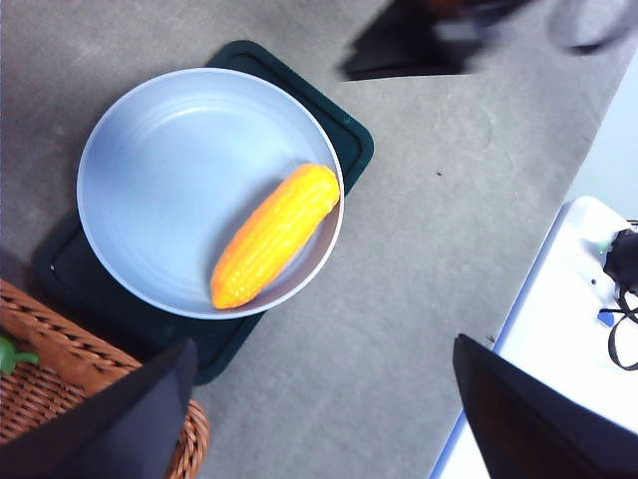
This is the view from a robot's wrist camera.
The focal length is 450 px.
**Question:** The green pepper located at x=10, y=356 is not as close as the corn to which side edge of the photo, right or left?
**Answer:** Right.

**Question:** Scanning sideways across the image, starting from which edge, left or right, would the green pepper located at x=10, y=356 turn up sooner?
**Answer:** Left.

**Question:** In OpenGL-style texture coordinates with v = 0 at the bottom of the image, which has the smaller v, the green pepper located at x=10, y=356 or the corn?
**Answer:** The green pepper.

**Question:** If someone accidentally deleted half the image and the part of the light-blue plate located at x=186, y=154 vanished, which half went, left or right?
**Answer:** Left.

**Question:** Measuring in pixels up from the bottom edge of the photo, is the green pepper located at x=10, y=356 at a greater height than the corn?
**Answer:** No.

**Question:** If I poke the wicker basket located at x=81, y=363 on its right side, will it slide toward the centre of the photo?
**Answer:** No.

